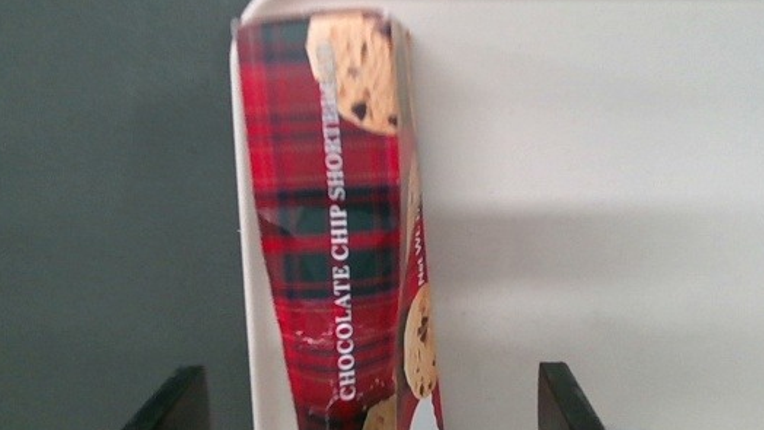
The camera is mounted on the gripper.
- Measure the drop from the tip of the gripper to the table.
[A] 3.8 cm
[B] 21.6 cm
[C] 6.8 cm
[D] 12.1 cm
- [C]
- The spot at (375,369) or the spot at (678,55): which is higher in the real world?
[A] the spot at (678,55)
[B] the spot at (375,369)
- [B]
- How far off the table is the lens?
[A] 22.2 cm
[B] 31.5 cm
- [A]
